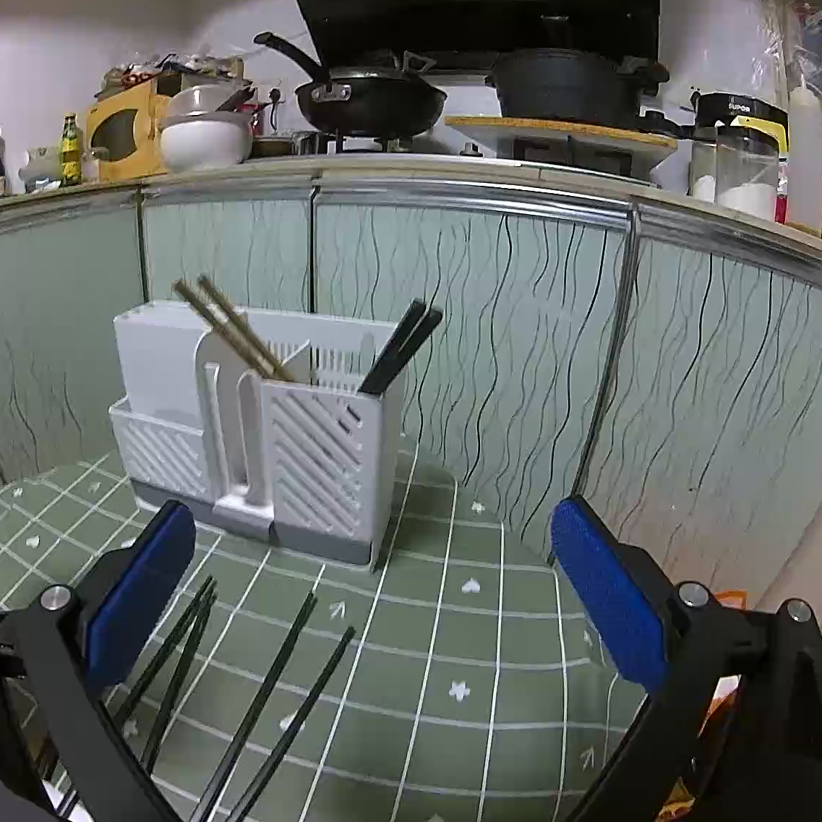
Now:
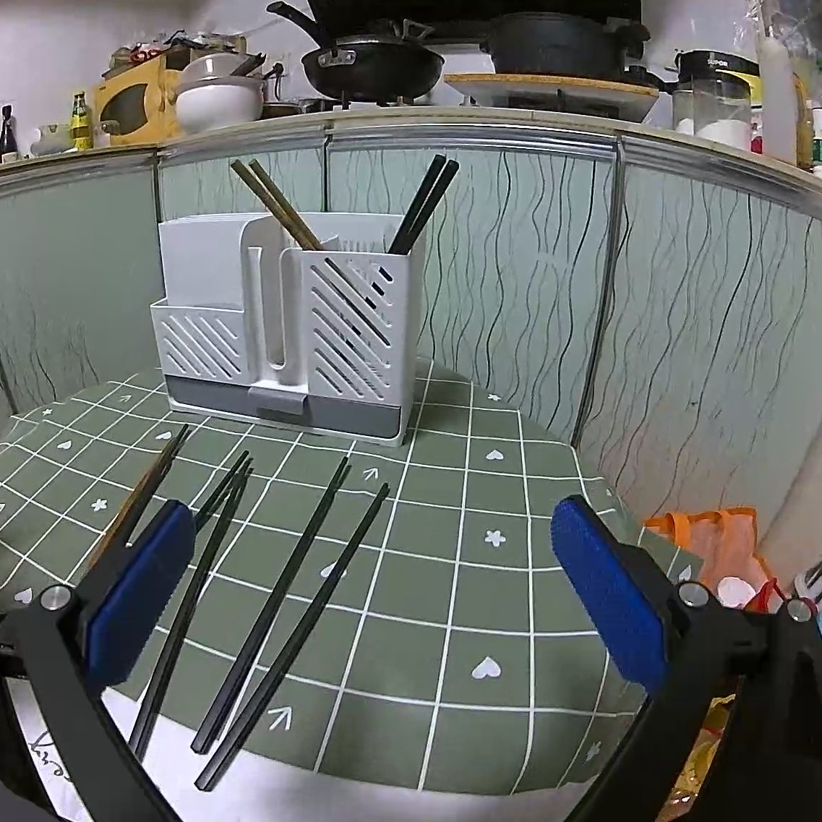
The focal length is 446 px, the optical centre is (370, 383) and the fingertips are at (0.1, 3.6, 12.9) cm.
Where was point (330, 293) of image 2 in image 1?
[293, 429]
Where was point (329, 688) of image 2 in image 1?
out of view
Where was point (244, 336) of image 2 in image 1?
[205, 456]
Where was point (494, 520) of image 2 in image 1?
[461, 670]
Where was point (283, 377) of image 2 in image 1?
[248, 498]
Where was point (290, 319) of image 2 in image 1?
[253, 443]
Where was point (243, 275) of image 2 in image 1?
[200, 394]
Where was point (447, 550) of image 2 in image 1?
[409, 704]
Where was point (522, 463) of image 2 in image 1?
[499, 596]
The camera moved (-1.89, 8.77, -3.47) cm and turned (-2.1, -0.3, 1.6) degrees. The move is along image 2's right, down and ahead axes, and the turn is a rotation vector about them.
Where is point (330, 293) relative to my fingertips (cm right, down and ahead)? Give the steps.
Same point in image 1: (293, 429)
Lens distortion: small
With the camera's turn undone = (293, 429) rotated by (2.1, 0.3, -1.6) degrees = (297, 415)
Shift in y = 415 - 293 = 122 px
Pixels from centre = 415 - 383 = 32 px
Depth = (focal length * move down - pixels from centre * move ahead) / shift = (446 * 8.77 - 32 * (-3.47)) / 122 = (3911.42 - (-111.04)) / 122 = 4022.46 / 122 = 33.0 cm
Right of the camera ~ -3.1 cm
Down from the camera ~ -6.8 cm
From the fingertips = (right, down, depth) - fingertips = (-3.1, -6.8, 33.0) - (0.1, 3.6, 12.9) = (-3.2, -10.4, 20.1) cm
Between the fingers? no
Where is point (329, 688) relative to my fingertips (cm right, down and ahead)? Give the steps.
Same point in image 1: out of view, so can't triangulate
Depth by eye ~ 18.7 cm
Right of the camera ~ -2.1 cm
Down from the camera ~ 15.5 cm
From the fingertips = (right, down, depth) - fingertips = (-2.1, 15.5, 18.7) - (0.1, 3.6, 12.9) = (-2.2, 11.9, 5.8) cm
Between the fingers? no
